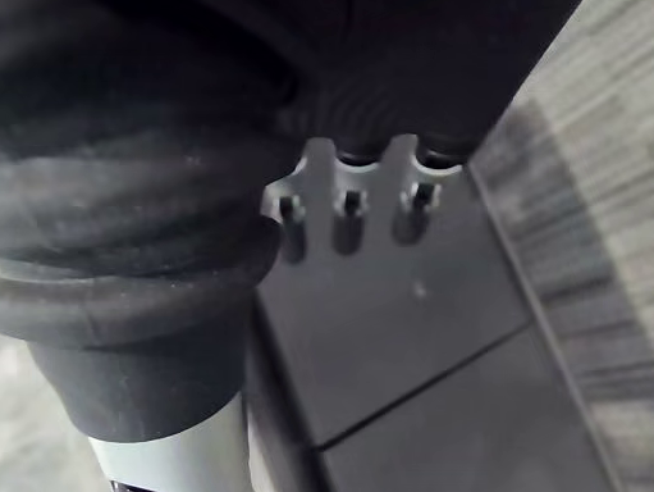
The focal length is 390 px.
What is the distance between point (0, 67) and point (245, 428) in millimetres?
76

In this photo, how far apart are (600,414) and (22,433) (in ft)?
2.463

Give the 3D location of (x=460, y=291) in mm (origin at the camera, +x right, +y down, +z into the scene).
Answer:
(123, 42, 355)

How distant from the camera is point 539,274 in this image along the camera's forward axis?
0.641 meters

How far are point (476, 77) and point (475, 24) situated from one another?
1.4cm

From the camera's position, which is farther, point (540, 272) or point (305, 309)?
point (540, 272)

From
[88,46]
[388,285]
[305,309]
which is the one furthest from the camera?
[388,285]

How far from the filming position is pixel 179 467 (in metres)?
0.070

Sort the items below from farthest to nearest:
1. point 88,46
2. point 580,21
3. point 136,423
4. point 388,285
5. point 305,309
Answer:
point 580,21 > point 388,285 > point 305,309 > point 136,423 > point 88,46

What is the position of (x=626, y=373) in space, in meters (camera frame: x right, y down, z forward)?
(0.447, 0.190, 0.563)

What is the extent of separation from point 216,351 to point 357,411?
220 millimetres

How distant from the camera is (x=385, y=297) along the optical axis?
30.8cm

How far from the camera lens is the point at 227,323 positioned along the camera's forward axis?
66 mm

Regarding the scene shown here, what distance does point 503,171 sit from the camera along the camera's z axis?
2.146 feet

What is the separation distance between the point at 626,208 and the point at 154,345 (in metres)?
0.652

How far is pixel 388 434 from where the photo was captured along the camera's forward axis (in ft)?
0.873

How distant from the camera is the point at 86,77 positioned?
42mm

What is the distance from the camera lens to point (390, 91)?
7.4 centimetres

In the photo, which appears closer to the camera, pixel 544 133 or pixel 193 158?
pixel 193 158

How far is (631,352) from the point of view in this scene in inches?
21.87

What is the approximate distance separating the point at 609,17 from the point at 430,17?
616mm

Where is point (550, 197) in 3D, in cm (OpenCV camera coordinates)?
(34.4, -7.3, 60.7)

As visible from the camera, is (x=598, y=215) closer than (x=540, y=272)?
Yes
